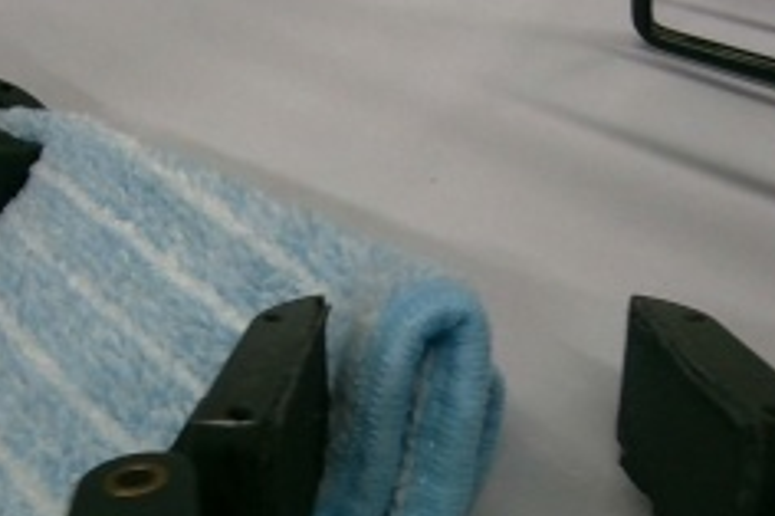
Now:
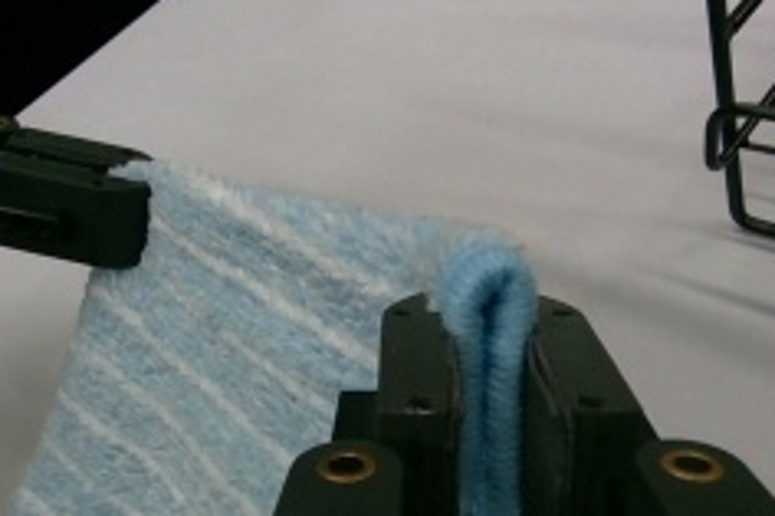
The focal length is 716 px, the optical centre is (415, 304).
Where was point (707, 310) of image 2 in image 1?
[593, 153]
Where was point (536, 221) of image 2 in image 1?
[372, 28]
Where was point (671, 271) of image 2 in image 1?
[548, 98]
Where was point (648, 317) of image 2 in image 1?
[512, 160]
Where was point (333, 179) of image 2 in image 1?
out of view
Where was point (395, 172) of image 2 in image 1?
out of view
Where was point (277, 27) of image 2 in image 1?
out of view
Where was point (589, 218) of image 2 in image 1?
[443, 25]
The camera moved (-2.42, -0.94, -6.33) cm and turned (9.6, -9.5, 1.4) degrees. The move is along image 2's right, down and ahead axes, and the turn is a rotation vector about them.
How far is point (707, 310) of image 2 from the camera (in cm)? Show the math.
Match in image 1: (593, 153)
Lens distortion: small
Corrected for the turn = (593, 153) rotated by (-9.6, 9.5, -1.4) degrees = (718, 265)
Parallax in y = 265 - 310 = -45 px
Pixels from centre = 265 - 304 = -39 px
Depth = (focal length * move down - pixels from centre * move ahead) / parallax = (716 * (-0.94) - (-39) * (-6.33)) / (-45) = (-673.04 - 246.87) / (-45) = -919.91 / (-45) = 20.4 cm
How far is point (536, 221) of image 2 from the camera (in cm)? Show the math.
Match in image 1: (372, 28)
Lens distortion: small
Corrected for the turn = (372, 28) rotated by (-9.6, 9.5, -1.4) degrees = (486, 158)
Parallax in y = 158 - 221 = -63 px
Pixels from centre = 158 - 304 = -146 px
Depth = (focal length * move down - pixels from centre * move ahead) / parallax = (716 * (-0.94) - (-146) * (-6.33)) / (-63) = (-673.04 - 924.18) / (-63) = -1597.22 / (-63) = 25.4 cm
